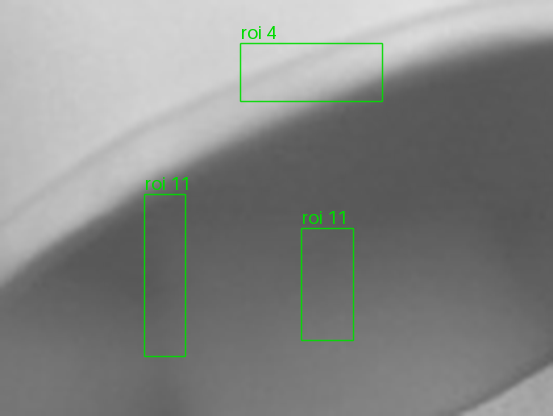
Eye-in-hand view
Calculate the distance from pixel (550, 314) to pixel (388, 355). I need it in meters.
0.02m
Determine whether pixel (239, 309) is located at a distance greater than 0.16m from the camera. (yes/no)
no
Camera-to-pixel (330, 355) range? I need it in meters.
0.10m
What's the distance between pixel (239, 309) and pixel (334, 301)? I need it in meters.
0.01m
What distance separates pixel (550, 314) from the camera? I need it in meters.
0.10m
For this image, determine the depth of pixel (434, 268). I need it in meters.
0.10m
